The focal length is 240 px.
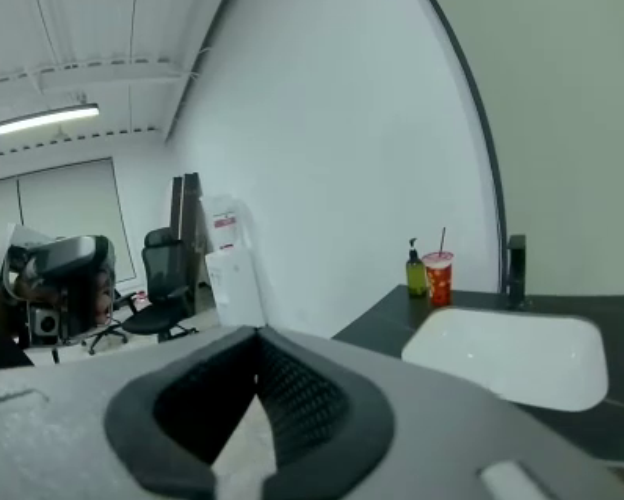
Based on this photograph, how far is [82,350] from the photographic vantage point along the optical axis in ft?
5.48

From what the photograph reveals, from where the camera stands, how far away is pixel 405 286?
0.82 m

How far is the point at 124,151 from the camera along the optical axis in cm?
263.9

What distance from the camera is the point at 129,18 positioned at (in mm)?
863

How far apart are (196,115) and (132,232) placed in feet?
7.12

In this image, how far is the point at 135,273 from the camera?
2992 mm

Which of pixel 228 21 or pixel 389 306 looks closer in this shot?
pixel 389 306

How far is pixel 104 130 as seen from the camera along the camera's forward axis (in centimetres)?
223.7

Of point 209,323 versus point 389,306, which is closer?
point 389,306

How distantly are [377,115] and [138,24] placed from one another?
191.4cm

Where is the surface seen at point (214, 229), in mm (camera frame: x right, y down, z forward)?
(-707, -137, 1610)

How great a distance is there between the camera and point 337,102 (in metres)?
0.85

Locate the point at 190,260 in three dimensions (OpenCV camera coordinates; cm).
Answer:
(-132.5, 15.3, 239.1)

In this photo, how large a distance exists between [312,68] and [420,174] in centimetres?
65.6

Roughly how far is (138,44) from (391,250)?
7.841 feet

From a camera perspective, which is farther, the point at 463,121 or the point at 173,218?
the point at 173,218

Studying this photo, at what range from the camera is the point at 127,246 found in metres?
2.92

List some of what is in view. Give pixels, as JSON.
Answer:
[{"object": "basin", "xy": [508, 356]}]
